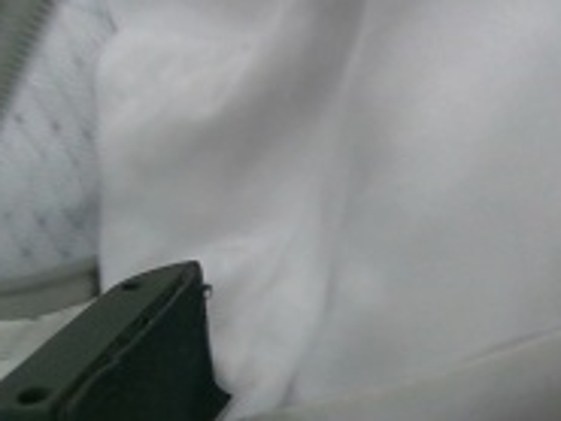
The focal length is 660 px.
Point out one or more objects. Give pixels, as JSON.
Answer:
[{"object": "cloth", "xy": [450, 192]}]

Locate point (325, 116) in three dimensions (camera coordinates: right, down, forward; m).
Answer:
(0.009, -0.018, 0.131)

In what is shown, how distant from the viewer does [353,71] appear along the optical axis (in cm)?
12.8

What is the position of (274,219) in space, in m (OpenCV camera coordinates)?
(-0.001, 0.002, 0.132)

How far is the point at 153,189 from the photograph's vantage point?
0.463 ft

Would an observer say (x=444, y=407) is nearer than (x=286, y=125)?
Yes

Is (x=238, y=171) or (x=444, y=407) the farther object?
(x=238, y=171)

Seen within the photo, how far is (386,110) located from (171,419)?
64mm

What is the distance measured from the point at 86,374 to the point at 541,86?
80 mm

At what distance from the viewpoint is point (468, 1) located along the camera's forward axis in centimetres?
11.4

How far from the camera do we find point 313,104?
0.134 meters

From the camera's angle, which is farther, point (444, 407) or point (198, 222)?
point (198, 222)

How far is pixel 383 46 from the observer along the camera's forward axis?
12.3cm

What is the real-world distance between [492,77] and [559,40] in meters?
0.013

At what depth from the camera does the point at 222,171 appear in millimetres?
139

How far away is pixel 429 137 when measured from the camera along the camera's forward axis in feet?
0.357

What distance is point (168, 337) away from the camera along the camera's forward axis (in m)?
0.086

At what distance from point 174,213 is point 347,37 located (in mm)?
49
